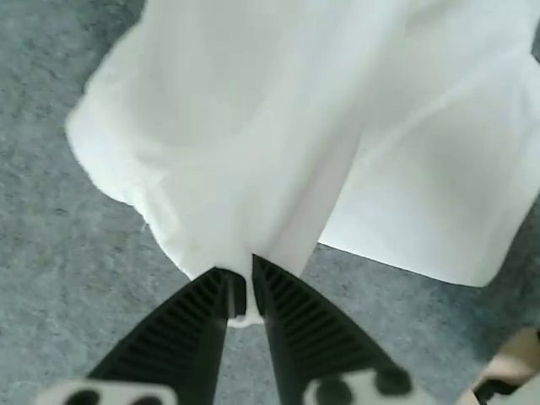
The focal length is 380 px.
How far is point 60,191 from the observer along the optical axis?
0.216 metres

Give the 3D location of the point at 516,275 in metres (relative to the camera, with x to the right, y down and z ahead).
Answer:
(0.137, 0.040, 0.211)

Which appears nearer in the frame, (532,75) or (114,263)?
(532,75)

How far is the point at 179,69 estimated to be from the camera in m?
0.173

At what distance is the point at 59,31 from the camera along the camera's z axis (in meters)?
0.188

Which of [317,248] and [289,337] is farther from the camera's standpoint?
[317,248]

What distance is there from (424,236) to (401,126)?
6.2 centimetres

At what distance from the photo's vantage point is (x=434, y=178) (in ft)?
0.643

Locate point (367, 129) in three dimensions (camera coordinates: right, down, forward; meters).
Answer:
(0.049, -0.036, 0.187)

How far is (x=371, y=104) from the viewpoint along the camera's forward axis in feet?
0.585

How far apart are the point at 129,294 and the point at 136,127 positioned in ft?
0.365

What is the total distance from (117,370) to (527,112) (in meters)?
0.201

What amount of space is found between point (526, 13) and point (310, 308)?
165 mm

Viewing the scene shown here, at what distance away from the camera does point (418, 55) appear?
0.178 metres

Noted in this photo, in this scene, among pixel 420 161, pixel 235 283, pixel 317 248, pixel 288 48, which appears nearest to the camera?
pixel 235 283

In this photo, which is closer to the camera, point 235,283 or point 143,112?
point 235,283

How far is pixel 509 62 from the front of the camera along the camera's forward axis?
0.175 m

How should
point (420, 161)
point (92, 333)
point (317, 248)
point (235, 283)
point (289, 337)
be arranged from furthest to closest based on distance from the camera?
point (92, 333)
point (317, 248)
point (420, 161)
point (235, 283)
point (289, 337)

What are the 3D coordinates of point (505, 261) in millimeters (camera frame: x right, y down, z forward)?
(130, 32, 209)

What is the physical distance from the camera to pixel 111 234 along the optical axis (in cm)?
22.2

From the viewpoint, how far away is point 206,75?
173 millimetres

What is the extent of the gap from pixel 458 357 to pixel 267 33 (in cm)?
21.4
